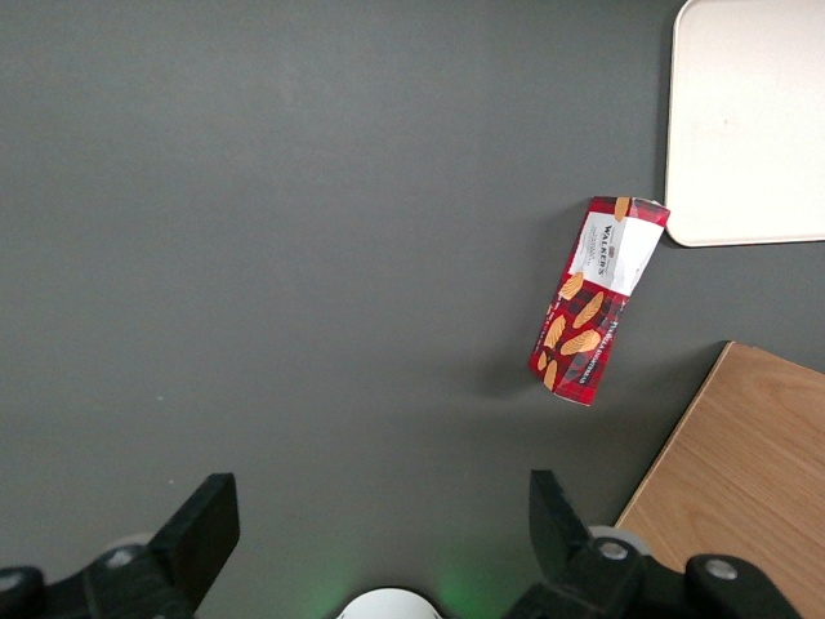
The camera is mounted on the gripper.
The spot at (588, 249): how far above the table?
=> 3 centimetres
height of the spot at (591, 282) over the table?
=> 6 centimetres
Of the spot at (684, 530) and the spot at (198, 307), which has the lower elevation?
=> The spot at (198, 307)
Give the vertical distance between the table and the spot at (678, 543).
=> 11 centimetres
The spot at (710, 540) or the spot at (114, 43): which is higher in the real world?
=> The spot at (710, 540)
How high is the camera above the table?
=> 58 centimetres
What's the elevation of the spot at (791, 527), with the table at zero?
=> 20 centimetres
